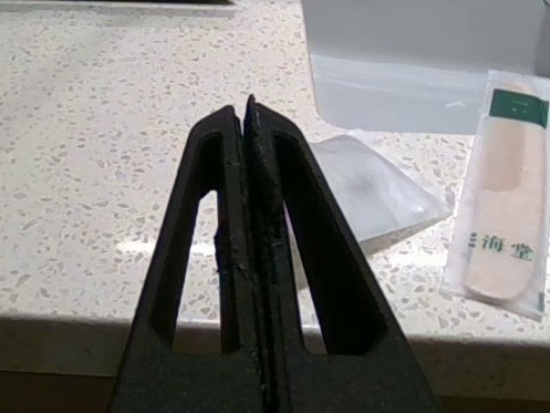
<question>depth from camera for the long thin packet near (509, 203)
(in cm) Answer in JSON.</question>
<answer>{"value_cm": 33.4}</answer>
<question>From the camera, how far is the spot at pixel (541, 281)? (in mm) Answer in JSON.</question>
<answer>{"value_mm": 301}</answer>
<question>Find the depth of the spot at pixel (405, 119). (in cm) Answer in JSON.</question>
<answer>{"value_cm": 63.0}</answer>
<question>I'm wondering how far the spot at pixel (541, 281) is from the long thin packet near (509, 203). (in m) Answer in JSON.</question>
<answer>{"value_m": 0.046}</answer>
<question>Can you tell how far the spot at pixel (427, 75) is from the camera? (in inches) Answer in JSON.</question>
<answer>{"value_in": 26.4}</answer>
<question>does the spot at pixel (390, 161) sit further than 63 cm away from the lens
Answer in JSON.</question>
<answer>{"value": false}</answer>
